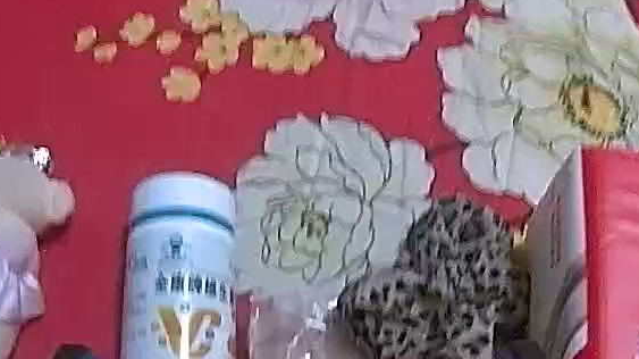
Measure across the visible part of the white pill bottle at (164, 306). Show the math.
Actual span ~ 4.7 cm
Opposite edges: (122, 306), (233, 306)
Apparent span = 233 - 122 = 111 px
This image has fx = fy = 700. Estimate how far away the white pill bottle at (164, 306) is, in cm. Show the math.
Depth = focal length * actual span / apparent span = 700 * 4.7 / 111 = 29.6 cm
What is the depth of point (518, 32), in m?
0.394
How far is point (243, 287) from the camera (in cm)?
31.8
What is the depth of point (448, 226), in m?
0.300
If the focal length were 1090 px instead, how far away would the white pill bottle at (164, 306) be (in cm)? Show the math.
Depth = focal length * actual span / apparent span = 1090 * 4.7 / 111 = 46.2 cm
